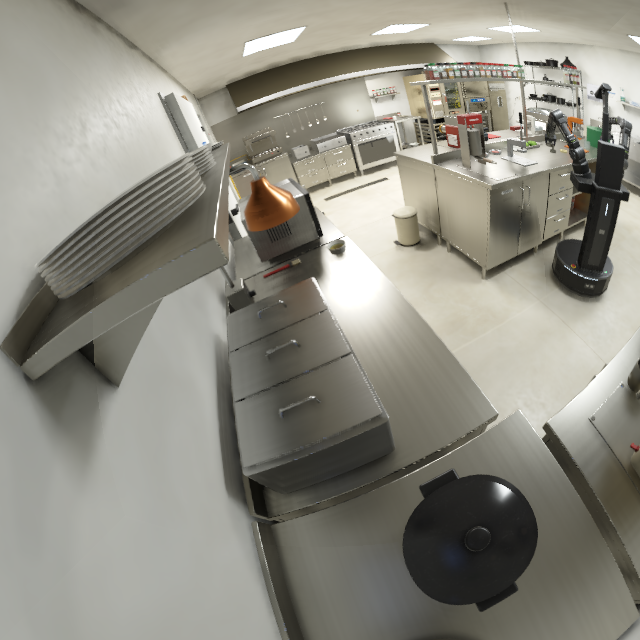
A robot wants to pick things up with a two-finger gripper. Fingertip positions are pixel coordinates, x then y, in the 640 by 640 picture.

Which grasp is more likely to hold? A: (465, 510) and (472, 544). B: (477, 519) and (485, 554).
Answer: B

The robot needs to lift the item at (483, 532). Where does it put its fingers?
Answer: [[474, 521], [475, 556]]

